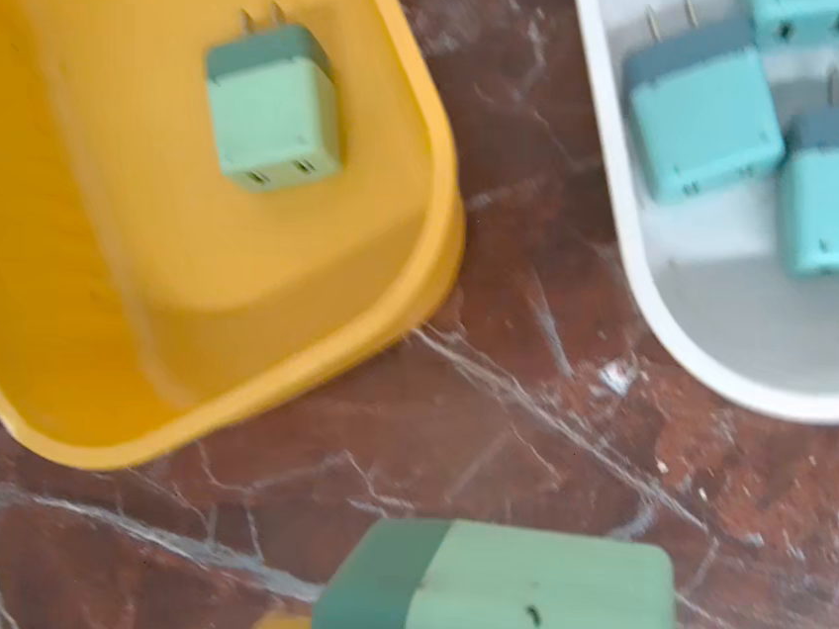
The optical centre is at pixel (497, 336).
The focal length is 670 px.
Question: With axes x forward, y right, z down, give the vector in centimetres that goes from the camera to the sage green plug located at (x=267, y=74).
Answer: [23.5, -8.1, -8.8]

